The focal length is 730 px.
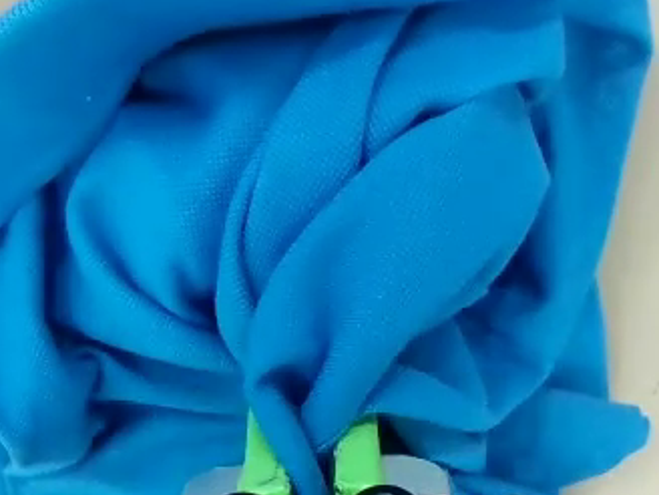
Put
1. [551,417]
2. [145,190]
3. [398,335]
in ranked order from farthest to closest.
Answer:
[551,417]
[145,190]
[398,335]

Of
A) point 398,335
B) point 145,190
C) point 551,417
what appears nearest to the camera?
point 398,335

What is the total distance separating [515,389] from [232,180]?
0.073m

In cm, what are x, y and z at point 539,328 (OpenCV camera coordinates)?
(4.5, 1.7, 15.2)

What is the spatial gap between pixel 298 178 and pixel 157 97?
4.4cm

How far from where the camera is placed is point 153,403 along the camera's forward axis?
16.2 cm

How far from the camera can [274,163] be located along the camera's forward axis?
0.434 ft

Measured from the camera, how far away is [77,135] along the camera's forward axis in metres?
0.152

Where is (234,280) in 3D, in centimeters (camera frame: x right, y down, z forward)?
(-1.8, 0.6, 13.4)

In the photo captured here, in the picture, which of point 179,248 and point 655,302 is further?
point 655,302

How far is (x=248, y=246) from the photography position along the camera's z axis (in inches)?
5.29

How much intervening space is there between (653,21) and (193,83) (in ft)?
0.370

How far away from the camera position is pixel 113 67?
0.145 meters

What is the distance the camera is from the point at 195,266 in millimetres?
142

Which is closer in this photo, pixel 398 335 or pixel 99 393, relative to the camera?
pixel 398 335

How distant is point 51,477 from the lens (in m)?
0.167

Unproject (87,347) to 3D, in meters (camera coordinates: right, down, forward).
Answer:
(-0.056, 0.023, 0.162)

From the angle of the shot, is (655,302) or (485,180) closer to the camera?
(485,180)

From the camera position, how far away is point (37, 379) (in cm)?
15.6

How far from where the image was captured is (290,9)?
135 millimetres

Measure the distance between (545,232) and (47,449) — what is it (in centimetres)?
12.4

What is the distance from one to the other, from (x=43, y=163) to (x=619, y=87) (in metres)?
0.127

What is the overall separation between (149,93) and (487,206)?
3.05 inches
